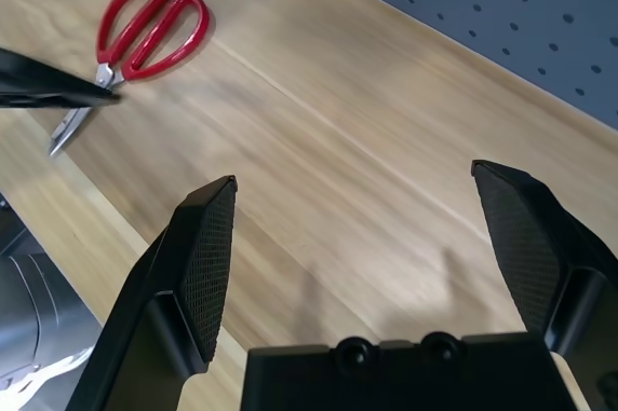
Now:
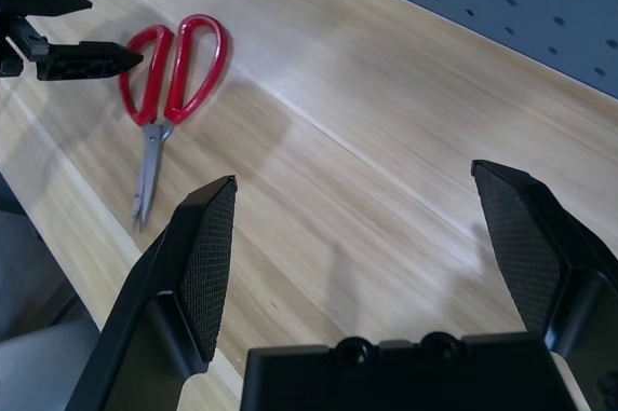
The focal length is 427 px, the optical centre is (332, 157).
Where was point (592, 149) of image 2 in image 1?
[467, 94]
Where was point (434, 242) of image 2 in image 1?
[346, 164]
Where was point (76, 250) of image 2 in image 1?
[19, 178]
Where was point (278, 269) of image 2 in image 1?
hidden
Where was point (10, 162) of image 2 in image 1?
out of view
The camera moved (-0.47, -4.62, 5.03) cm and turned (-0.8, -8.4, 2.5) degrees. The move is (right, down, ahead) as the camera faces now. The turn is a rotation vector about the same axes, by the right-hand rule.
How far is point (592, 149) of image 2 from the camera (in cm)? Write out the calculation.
Match in image 1: (467, 94)
Lens distortion: small
Corrected for the turn = (467, 94) rotated by (0.8, 8.4, -2.5) degrees = (537, 76)
Disparity in y = 76 - 149 = -73 px
Pixels from centre = 76 - 157 = -81 px
Depth = (focal length × move down - pixels from centre × move ahead) / disparity = (427 × (-4.62) - (-81) × 5.03) / (-73) = (-1972.74 - (-407.43)) / (-73) = -1565.31 / (-73) = 21.4 cm
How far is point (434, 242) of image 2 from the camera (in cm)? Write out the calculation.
Match in image 1: (346, 164)
Lens distortion: small
Corrected for the turn = (346, 164) rotated by (0.8, 8.4, -2.5) degrees = (410, 156)
Disparity in y = 156 - 242 = -86 px
Pixels from centre = 156 - 157 = -1 px
Depth = (focal length × move down - pixels from centre × move ahead) / disparity = (427 × (-4.62) - (-1) × 5.03) / (-86) = (-1972.74 - (-5.03)) / (-86) = -1967.71 / (-86) = 22.9 cm
